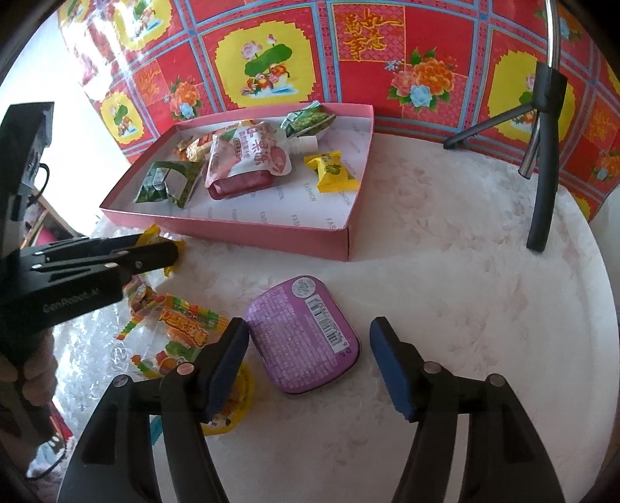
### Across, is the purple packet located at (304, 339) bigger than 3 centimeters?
Yes

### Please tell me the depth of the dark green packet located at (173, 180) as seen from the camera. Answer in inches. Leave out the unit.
7

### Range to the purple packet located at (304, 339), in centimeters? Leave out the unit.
11

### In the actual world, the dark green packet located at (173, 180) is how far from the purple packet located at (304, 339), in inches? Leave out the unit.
7

